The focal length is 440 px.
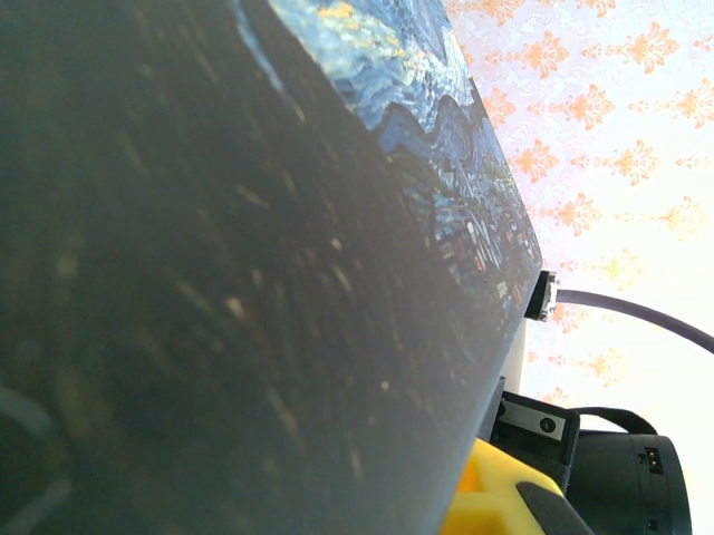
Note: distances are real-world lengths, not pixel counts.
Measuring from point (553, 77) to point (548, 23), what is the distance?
0.230 ft

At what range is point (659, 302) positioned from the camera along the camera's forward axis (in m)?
0.59

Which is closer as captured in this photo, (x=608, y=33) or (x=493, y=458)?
(x=493, y=458)

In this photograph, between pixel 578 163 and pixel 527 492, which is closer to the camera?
pixel 527 492

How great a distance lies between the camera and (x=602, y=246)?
1.968 feet

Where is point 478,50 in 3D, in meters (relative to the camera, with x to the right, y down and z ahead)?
(0.179, -0.309, 0.617)

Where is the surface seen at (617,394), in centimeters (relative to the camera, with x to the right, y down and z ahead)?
(37.9, 17.9, 62.0)

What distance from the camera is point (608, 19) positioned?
0.56 m

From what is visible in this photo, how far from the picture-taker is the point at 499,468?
0.218ft

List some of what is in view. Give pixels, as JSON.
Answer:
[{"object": "pale plug", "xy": [543, 297]}]

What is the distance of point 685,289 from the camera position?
574 millimetres

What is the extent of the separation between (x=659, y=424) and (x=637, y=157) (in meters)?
0.37

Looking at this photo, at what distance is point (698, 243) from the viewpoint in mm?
562

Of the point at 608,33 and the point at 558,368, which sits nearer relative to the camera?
the point at 608,33

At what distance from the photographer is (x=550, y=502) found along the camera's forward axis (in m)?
0.06

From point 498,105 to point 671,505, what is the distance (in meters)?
0.55

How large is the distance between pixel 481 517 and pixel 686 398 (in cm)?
70.7

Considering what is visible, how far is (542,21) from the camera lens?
585 millimetres
